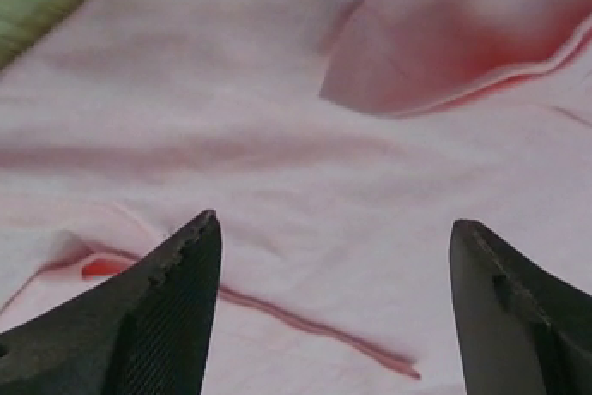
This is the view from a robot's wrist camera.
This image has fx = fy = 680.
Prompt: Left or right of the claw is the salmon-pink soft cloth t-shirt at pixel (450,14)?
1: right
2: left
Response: 1: right

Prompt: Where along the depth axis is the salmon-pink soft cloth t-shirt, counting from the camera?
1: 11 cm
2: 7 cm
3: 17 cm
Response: 3: 17 cm

